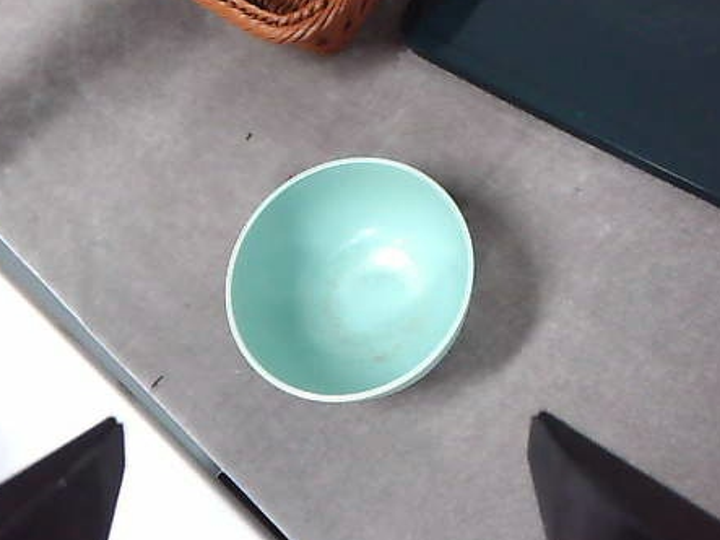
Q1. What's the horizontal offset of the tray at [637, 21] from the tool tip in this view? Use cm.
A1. right by 16.5

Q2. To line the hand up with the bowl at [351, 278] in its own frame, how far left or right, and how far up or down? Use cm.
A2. right by 1.3, down by 7.8

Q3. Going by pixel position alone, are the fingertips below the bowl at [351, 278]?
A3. yes

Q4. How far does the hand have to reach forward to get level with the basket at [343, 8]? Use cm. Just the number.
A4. 31.1

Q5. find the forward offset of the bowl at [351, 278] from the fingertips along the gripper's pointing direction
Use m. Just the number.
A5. 0.258

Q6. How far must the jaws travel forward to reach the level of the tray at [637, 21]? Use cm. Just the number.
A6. 30.7

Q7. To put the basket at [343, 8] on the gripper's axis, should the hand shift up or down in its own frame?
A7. up

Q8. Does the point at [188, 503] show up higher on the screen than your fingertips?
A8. no

